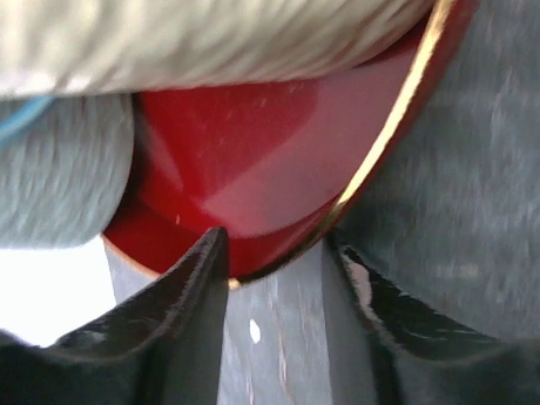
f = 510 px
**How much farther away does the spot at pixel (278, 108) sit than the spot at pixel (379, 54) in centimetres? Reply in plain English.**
By about 3.3 cm.

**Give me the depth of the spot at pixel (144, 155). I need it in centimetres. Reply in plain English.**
Approximately 20.7 cm.

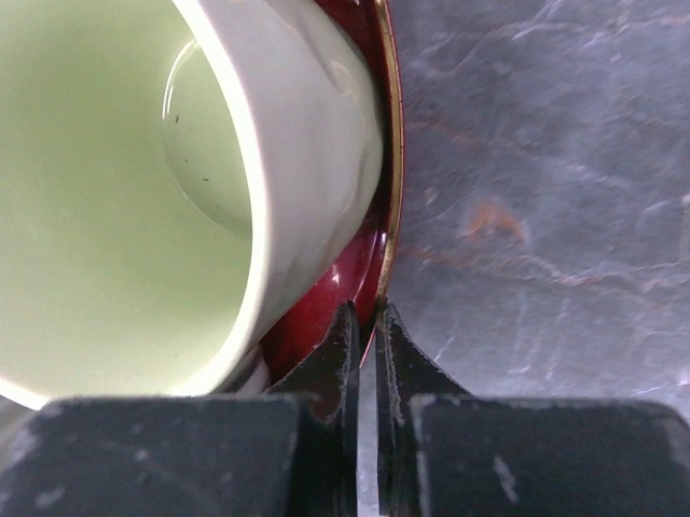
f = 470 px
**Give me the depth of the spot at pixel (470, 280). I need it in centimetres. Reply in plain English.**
Approximately 15.3 cm.

